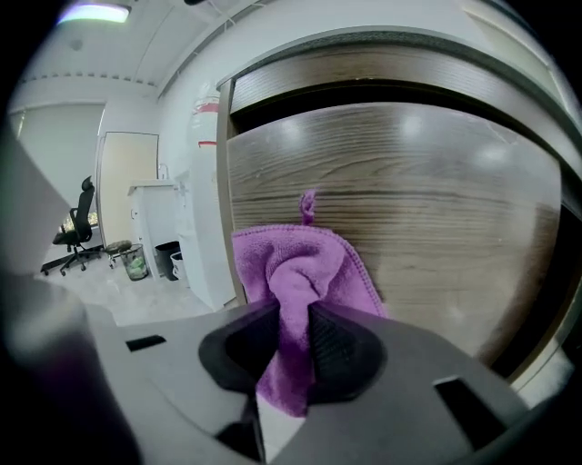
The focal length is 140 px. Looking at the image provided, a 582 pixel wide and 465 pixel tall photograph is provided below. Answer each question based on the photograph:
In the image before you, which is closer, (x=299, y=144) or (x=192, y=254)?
(x=299, y=144)

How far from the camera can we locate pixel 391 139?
64 millimetres

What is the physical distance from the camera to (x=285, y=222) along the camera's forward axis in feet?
0.352

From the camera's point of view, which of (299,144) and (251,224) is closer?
(299,144)

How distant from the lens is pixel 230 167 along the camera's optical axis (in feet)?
0.388

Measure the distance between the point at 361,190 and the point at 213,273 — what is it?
2.639ft

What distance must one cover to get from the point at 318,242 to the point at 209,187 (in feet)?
2.269

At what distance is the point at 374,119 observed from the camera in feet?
0.210

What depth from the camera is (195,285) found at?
736mm

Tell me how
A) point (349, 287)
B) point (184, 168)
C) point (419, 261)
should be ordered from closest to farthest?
point (419, 261) → point (349, 287) → point (184, 168)

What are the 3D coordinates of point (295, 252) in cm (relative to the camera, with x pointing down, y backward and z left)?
(1.5, -10.7, -0.2)

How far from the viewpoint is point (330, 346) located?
0.067 m

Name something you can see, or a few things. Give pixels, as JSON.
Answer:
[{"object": "sink cabinet", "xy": [436, 210]}]

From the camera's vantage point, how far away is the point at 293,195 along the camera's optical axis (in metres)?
0.099

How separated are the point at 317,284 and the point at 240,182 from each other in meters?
0.110

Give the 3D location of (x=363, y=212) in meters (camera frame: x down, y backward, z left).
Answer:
(-0.013, -0.082, -0.046)

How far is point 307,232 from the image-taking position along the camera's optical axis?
10.7 cm

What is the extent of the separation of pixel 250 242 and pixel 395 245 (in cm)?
10.9
